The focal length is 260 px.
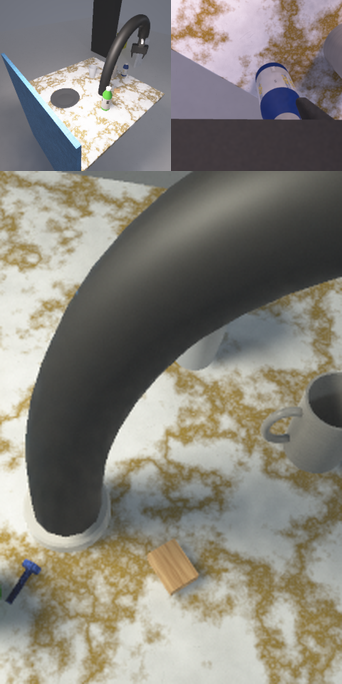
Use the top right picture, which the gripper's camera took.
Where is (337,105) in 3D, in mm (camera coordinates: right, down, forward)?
(124, 30, 409)

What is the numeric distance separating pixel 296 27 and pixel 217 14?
0.345 feet

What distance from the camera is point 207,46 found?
13.82 inches

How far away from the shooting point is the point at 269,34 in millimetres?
350

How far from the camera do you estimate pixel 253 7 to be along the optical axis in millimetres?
333

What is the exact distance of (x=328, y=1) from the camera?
1.107 ft

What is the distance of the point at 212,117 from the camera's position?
121.7 centimetres

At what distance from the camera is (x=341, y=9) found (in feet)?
1.13

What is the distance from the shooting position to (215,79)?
3.710 ft

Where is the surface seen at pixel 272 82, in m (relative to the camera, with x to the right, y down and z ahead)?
(0.019, -0.003, 0.313)

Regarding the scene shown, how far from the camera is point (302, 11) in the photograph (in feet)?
1.12

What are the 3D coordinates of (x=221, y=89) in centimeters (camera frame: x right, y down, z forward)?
(-15.9, 2.0, 115.5)

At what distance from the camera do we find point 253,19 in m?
0.34
